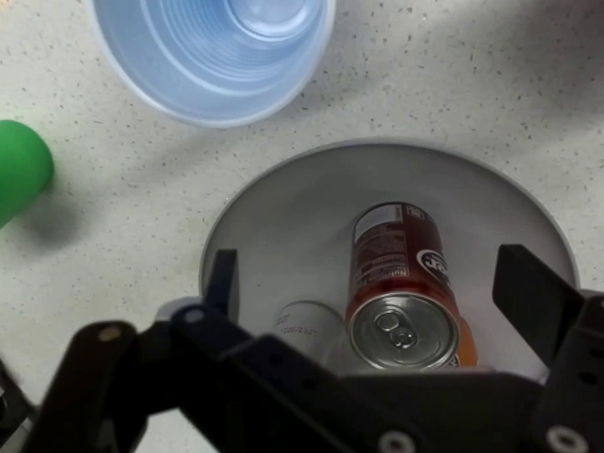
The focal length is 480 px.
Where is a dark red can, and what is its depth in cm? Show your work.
Location: (400, 256)
Edges: (345, 311), (448, 278)
Apparent size = sqrt((448 - 345)**2 + (311 - 278)**2) = 108 px
Actual size ~ 5.6 cm
Depth = focal length * actual size / apparent size = 480 * 5.6 / 108 = 24.9 cm
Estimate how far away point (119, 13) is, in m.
0.190
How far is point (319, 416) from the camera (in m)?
0.074
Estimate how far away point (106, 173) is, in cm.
35.2
